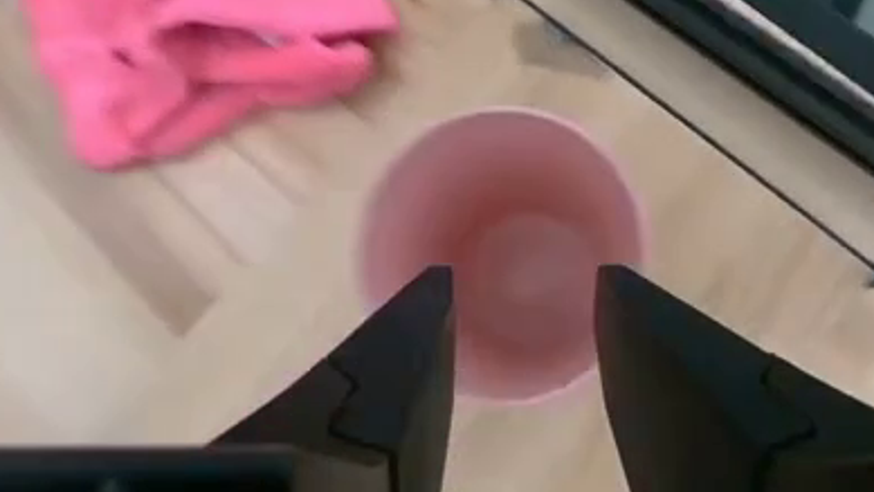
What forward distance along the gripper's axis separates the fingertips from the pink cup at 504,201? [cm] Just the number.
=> 16.4
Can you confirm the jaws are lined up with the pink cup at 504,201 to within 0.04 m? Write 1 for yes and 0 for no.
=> 0
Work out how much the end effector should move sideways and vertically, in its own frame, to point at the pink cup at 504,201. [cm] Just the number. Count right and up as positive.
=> (0.4, -5.5)
